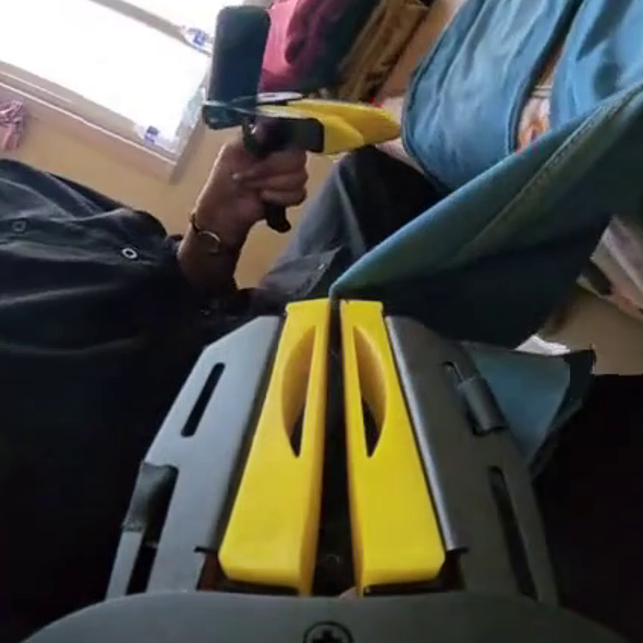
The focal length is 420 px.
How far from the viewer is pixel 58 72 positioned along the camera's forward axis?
1.519 m

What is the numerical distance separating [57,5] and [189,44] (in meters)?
0.682

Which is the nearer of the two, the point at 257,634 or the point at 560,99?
the point at 257,634

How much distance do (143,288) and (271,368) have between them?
287 mm

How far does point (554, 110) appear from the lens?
314 mm

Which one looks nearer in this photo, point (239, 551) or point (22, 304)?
point (239, 551)

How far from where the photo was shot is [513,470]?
0.072 meters

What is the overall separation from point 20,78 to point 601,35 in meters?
2.148

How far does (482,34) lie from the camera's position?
0.453 m

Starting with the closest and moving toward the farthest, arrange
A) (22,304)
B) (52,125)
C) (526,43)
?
(22,304), (526,43), (52,125)

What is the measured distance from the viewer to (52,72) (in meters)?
1.511

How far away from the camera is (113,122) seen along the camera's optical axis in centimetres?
166.3

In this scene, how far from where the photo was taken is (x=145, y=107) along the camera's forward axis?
170.1cm

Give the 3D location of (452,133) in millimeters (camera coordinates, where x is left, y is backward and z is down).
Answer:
(-157, -469, -227)

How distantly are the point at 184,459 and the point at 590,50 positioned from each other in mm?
415

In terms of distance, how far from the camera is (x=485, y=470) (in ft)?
0.235

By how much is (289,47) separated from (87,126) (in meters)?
1.355

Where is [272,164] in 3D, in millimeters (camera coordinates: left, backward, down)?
(43, -353, -136)

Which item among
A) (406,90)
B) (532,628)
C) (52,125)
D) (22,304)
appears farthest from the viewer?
(52,125)

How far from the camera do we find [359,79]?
2.310 ft

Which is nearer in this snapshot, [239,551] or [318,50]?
[239,551]

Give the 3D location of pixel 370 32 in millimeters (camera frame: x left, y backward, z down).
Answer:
(-87, -666, -525)

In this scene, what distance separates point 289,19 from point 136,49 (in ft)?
4.595
